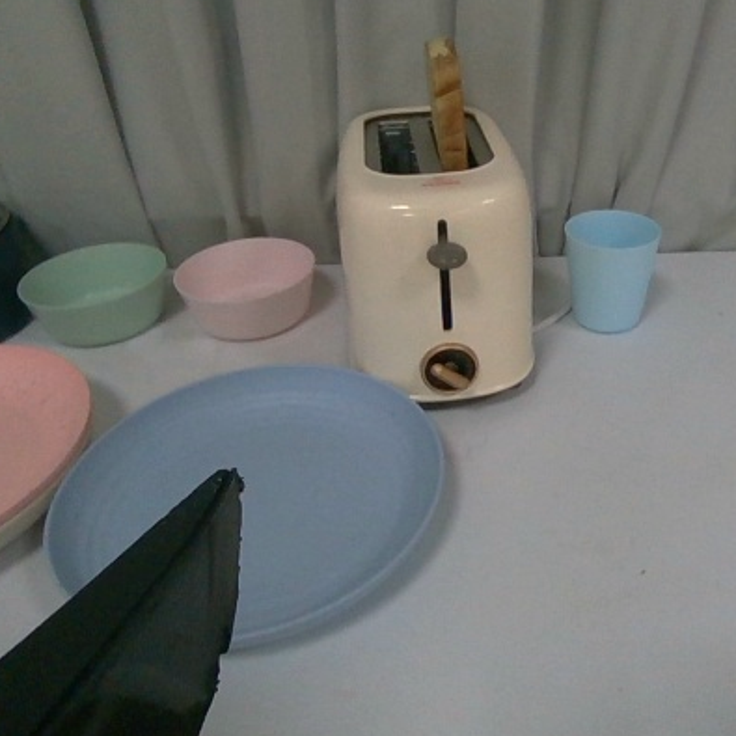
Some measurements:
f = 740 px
Operator: how much distance between gripper fingers and the cream toaster
In inches, please. Round it. Number only.
Robot: 14
Operator: Is the blue plate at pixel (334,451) leftwards compared to the claw?
Robot: Yes.
Operator: How far must the end effector move forward until its tips are level with the blue plate (inches)? Round it. Number only.
Robot: 12
